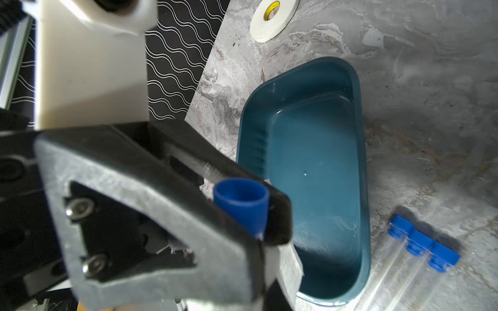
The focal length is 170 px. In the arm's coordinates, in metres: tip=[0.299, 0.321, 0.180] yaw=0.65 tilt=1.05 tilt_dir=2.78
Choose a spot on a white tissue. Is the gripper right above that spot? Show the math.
White tissue: at (287, 267)
Going straight down, the gripper lands at: (336, 237)
Offset right in the image ≈ 0.027 m (measured in the arm's xy plane; from this camera angle, the point appears left of the landing spot)
Offset up in the image ≈ -0.002 m
Image right, in the arm's axes = (cos(yaw), sin(yaw)) = (cos(0.65), sin(0.65)) = (0.796, 0.605)
Image up, in the arm's axes = (-sin(yaw), cos(yaw)) = (-0.605, 0.796)
Move = offset right × image right + offset up × image up = 0.027 × (0.796, 0.605) + (-0.002) × (-0.605, 0.796) = (0.023, 0.015) m
Goal = tip + move = (0.299, 0.321) + (0.023, 0.015) = (0.322, 0.336) m
Distance to move = √(0.023² + 0.015²) = 0.027 m
Lined up (within 0.02 m)? 0.027 ≥ 0.02, so no
